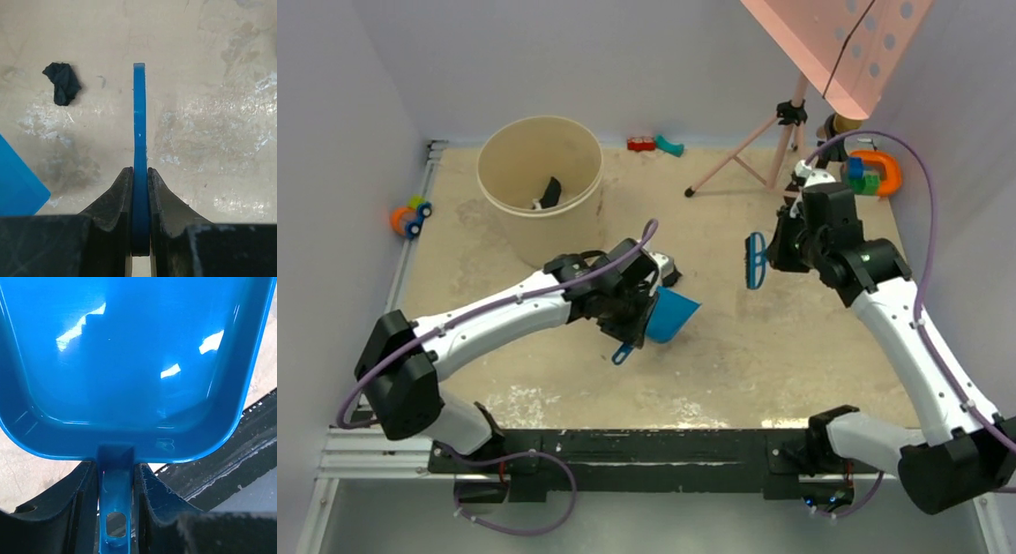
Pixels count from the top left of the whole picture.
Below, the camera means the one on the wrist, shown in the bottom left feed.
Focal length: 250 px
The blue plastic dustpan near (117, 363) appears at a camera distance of 12.8 cm.
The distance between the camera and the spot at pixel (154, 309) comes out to 11.8 cm.
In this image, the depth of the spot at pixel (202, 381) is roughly 13.2 cm.
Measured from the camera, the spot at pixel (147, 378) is 13.1 cm away.
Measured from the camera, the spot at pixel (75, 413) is 13.8 cm away.
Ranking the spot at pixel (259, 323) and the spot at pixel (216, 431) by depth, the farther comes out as the spot at pixel (216, 431).
